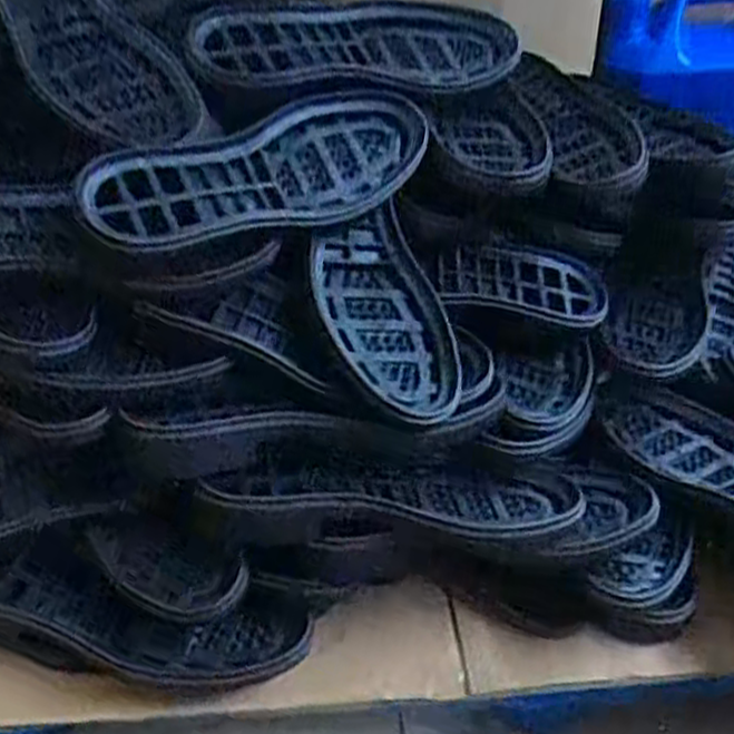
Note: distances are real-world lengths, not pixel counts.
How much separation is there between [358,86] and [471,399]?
241 mm

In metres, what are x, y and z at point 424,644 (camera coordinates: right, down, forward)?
(0.040, 0.194, 0.605)

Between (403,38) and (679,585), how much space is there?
1.481ft

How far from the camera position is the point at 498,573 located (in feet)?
1.908

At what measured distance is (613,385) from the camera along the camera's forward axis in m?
0.680

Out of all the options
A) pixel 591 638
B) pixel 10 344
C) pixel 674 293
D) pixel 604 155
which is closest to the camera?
pixel 10 344

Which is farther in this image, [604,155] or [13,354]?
[604,155]

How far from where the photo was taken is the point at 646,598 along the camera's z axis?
1.926 feet

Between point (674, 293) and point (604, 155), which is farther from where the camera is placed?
point (674, 293)

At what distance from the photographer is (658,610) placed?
0.587 meters

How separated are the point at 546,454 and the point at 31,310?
0.350m

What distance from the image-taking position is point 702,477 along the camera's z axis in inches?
24.97

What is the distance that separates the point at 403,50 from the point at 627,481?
1.204 ft

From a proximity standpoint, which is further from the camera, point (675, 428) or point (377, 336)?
point (675, 428)

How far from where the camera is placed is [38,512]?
1.828 feet

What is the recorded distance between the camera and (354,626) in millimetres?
623

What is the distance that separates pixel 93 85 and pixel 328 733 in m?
0.521

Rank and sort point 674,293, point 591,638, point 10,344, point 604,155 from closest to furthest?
point 10,344 → point 591,638 → point 604,155 → point 674,293

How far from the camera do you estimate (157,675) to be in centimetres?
57.1

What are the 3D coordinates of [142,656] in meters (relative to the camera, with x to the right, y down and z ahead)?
(-0.148, 0.190, 0.570)

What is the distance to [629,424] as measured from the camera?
68.5cm

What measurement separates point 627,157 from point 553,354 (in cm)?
16.3

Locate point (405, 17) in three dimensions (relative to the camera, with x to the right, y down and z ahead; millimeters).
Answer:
(30, -270, 673)
